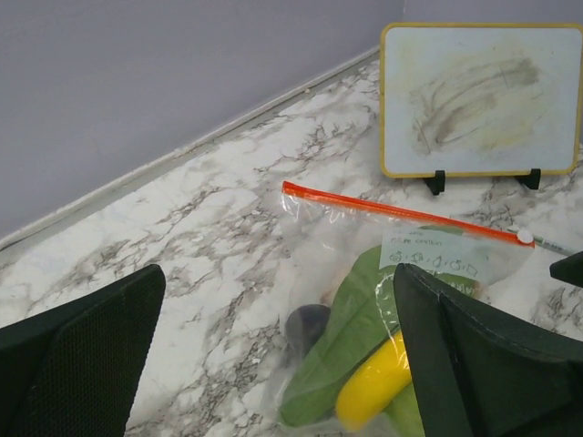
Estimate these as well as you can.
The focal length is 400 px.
The distance from the fingertips to the red-orange zipper at [295, 193] is 11.3 inches.
